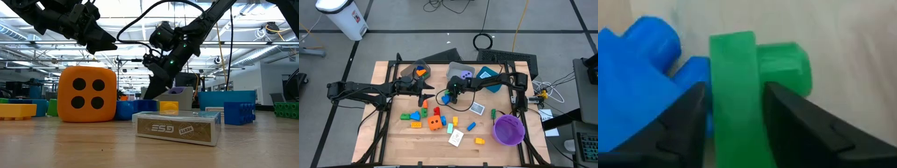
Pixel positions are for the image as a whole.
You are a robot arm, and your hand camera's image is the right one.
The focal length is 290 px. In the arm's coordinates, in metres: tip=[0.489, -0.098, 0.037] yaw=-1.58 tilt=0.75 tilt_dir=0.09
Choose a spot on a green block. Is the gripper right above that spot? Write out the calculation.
Green block: at (737, 100)
Spot straight below the gripper: (733, 92)
Error right in the picture ≈ 0.001 m
Error up in the picture ≈ -0.005 m
Picture right, in the arm's axes = (cos(yaw), sin(yaw)) = (cos(-1.58), sin(-1.58)) = (-0.009, -1.000)
Picture up, in the arm's axes = (-sin(yaw), cos(yaw)) = (1.000, -0.009)
Move = error right × picture right + error up × picture up = 0.001 × (-0.009, -1.000) + (-0.005) × (1.000, -0.009) = (-0.005, -0.001) m
Target = tip + move = (0.489, -0.098) + (-0.005, -0.001) = (0.484, -0.099) m
Distance to move = √((-0.005)² + (-0.001)²) = 0.005 m
Lined up (within 0.02 m)? 0.005 < 0.02, so yes
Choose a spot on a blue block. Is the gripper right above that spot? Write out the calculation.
Blue block: at (613, 95)
Spot straight below the gripper: (733, 92)
Error right in the picture ≈ -0.046 m
Error up in the picture ≈ -0.002 m
Picture right, in the arm's axes = (cos(yaw), sin(yaw)) = (cos(-1.58), sin(-1.58)) = (-0.009, -1.000)
Picture up, in the arm's axes = (-sin(yaw), cos(yaw)) = (1.000, -0.009)
Move = error right × picture right + error up × picture up = -0.046 × (-0.009, -1.000) + (-0.002) × (1.000, -0.009) = (-0.002, 0.046) m
Target = tip + move = (0.489, -0.098) + (-0.002, 0.046) = (0.487, -0.052) m
Distance to move = √((-0.002)² + 0.046²) = 0.046 m
Lined up (within 0.02 m)? 0.046 ≥ 0.02, so no
